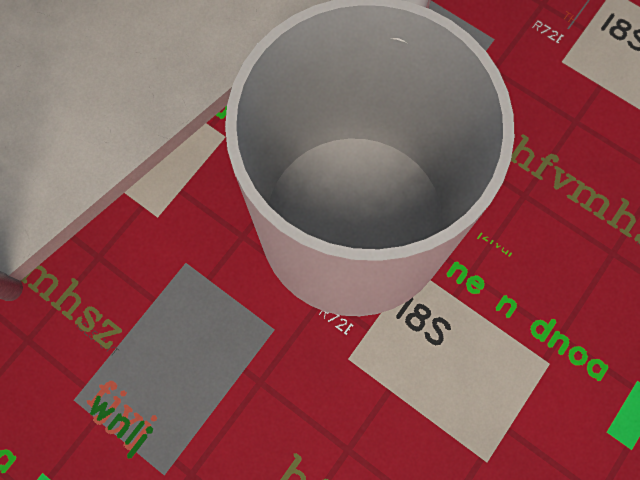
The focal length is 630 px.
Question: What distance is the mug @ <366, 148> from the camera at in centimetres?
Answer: 26.9 centimeters

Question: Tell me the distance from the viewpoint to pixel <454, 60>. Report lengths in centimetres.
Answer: 18.9 centimeters

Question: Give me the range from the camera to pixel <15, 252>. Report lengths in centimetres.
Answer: 25.2 centimeters

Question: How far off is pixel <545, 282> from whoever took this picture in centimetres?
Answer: 25.7 centimeters

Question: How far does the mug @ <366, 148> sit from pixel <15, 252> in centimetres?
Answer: 14.8 centimeters

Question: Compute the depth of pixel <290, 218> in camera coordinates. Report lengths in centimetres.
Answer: 26.1 centimeters

